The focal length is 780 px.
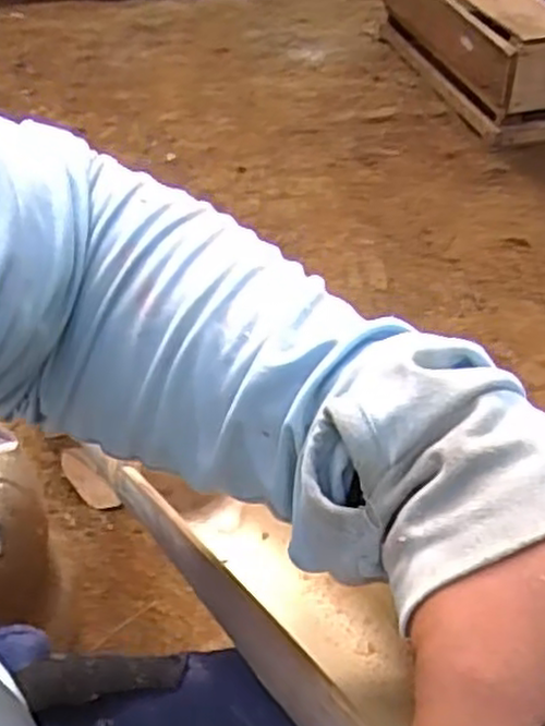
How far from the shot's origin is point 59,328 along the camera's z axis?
285mm

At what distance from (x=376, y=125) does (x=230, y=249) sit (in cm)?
134.4

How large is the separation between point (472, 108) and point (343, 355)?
1.399 metres

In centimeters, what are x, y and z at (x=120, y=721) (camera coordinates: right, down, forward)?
(-6.7, 15.8, 34.5)

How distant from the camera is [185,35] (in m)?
1.882

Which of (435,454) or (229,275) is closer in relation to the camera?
(435,454)

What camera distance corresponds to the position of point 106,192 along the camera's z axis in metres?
0.298

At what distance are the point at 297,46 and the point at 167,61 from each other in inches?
11.66

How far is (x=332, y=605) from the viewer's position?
0.380 m

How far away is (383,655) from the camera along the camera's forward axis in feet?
1.095

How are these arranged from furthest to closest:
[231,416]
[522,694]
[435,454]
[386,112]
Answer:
[386,112] → [231,416] → [435,454] → [522,694]

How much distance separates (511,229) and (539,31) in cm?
36.4

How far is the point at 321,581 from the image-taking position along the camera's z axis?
39.9 centimetres

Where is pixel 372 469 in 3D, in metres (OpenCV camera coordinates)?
(0.028, 0.029, 0.213)

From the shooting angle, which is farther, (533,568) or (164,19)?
(164,19)

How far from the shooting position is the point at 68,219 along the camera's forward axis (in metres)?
0.278

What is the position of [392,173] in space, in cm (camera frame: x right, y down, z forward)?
(22.1, -34.4, 143.7)

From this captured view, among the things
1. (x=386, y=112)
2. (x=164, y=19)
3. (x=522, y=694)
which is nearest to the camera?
(x=522, y=694)

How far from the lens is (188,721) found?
0.329m

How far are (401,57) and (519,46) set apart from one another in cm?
41.7

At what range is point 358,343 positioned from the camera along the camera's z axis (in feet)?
0.794

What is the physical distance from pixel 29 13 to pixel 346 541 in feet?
6.132
